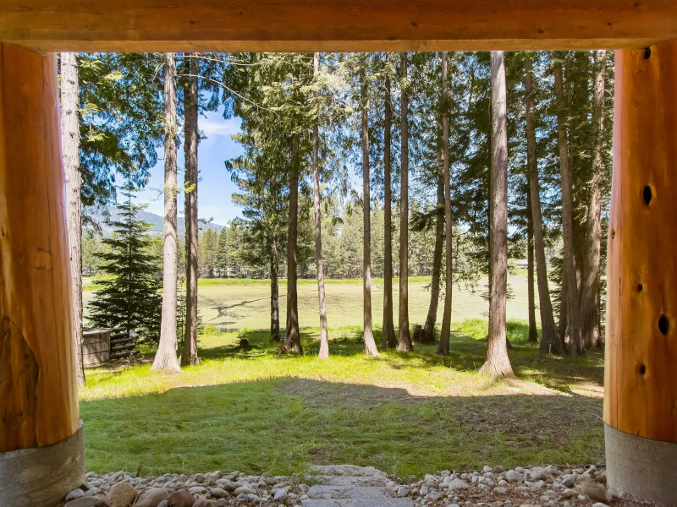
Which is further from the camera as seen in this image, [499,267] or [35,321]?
[499,267]

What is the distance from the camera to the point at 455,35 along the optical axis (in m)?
2.21

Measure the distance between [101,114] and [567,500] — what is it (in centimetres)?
1219

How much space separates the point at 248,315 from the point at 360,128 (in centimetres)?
1515

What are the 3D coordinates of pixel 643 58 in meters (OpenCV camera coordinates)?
(1.69, -1.08, 2.32)

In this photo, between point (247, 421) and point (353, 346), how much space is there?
345 inches

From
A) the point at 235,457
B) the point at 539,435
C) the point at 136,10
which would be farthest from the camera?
the point at 539,435

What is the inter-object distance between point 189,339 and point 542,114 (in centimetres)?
1059

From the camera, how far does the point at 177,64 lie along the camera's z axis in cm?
1074

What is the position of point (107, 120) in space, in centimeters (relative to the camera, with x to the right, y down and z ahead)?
(-605, -348, 1095)

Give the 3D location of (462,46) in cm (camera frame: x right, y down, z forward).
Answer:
(68, -115, 231)

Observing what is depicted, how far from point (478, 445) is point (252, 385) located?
167 inches

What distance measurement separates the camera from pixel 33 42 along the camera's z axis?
2.21 metres

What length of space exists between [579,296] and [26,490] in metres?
12.3

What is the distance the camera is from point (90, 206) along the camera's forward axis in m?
11.8

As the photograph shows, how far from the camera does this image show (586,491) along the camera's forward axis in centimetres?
249

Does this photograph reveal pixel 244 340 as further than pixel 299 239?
No

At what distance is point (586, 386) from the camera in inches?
271

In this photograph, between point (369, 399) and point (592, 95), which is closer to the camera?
point (369, 399)

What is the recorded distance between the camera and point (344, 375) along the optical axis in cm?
835

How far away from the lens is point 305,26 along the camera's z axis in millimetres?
2217

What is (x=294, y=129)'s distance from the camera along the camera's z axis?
10.6 m

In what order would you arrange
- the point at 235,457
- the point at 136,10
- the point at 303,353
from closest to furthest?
1. the point at 136,10
2. the point at 235,457
3. the point at 303,353
